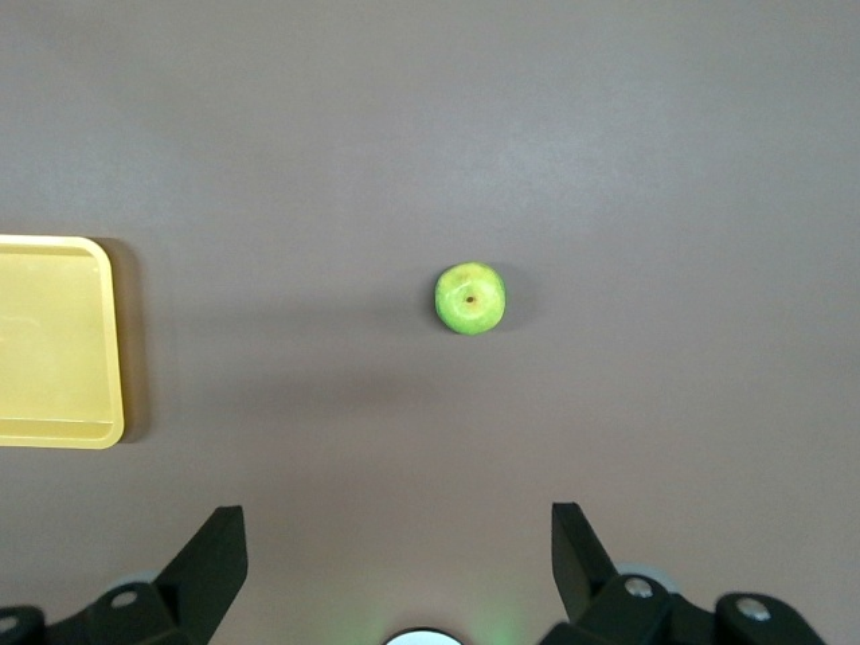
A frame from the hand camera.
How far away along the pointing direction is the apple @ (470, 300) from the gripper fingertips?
About 16 inches.
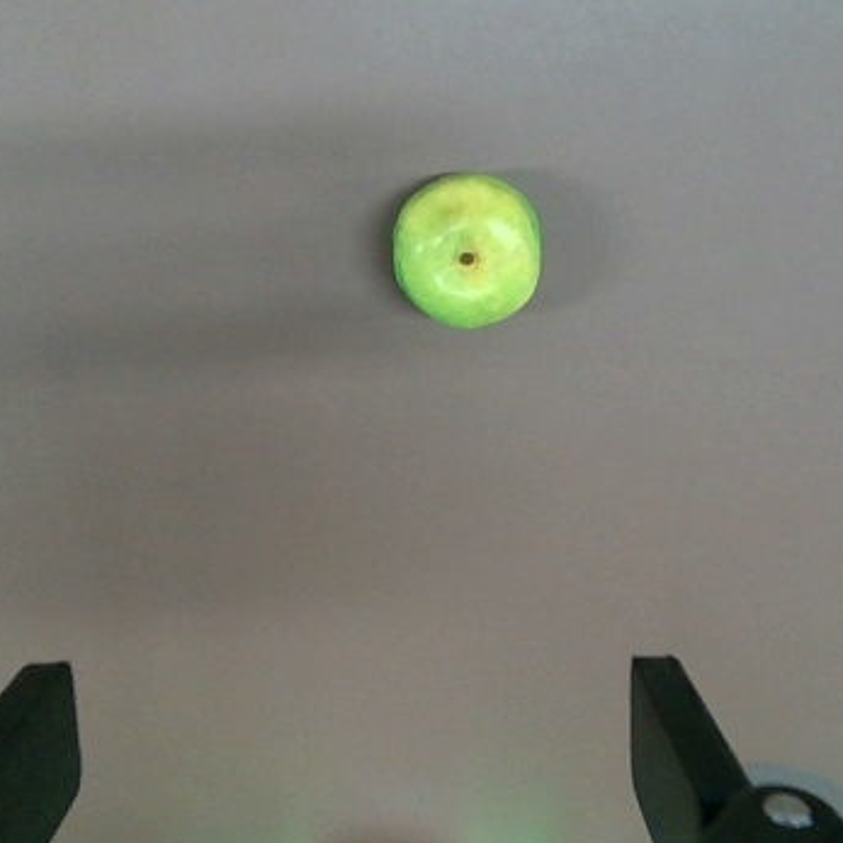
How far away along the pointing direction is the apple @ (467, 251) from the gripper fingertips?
About 13 inches.
